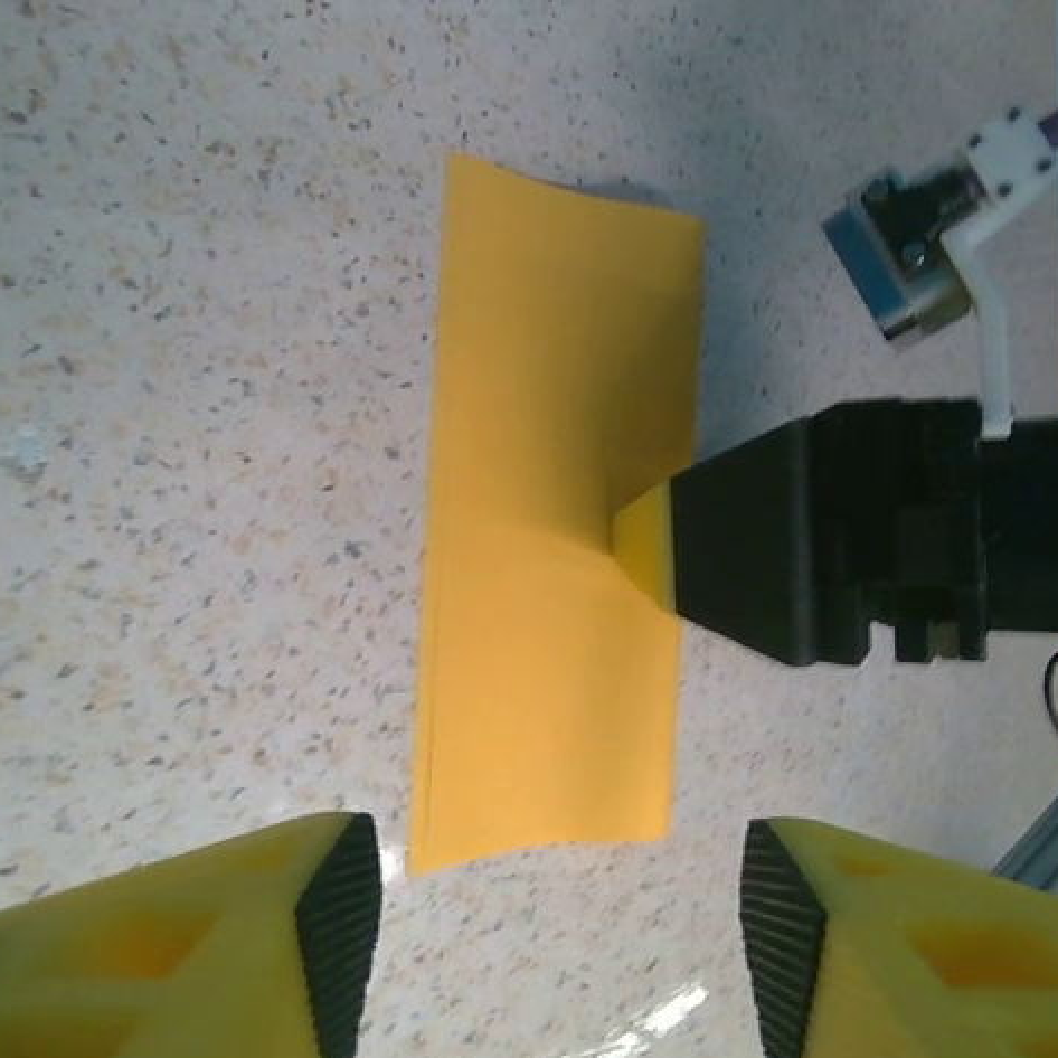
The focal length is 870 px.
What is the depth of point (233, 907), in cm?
6.9
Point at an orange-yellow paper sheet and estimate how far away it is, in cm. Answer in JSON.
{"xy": [571, 291], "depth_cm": 26.2}
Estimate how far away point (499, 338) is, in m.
0.242
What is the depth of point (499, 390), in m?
0.243
